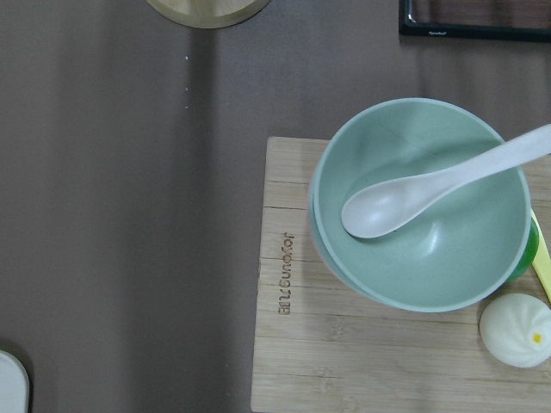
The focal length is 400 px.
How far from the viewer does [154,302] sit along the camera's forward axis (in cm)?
35.3

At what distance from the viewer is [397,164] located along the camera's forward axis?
30.9 cm

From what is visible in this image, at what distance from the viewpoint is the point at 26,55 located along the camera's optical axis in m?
0.368

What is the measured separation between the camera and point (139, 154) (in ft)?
1.190

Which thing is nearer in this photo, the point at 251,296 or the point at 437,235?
the point at 437,235

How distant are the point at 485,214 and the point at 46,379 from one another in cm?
38.3

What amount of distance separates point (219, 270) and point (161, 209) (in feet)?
0.249

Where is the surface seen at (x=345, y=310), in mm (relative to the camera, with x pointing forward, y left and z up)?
(347, -60, -92)

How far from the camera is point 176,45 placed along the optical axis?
0.371m

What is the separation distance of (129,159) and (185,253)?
0.100 m

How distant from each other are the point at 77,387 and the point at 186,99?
273mm

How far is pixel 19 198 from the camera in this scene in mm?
358

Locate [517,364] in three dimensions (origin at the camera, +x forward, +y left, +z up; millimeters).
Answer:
(324, -197, -130)

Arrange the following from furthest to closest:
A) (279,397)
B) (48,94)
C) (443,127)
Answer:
(48,94) > (279,397) > (443,127)

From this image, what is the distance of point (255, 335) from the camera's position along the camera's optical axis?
346mm

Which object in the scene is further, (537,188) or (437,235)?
(537,188)

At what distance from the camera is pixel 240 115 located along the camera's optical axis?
36.7 centimetres

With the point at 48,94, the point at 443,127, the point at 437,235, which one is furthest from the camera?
the point at 48,94

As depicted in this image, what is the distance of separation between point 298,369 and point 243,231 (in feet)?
0.422

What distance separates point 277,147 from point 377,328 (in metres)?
0.182

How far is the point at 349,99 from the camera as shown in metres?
0.370

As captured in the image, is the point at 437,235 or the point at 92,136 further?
the point at 92,136

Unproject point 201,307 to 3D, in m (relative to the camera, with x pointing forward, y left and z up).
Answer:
(0.353, 0.066, -0.091)
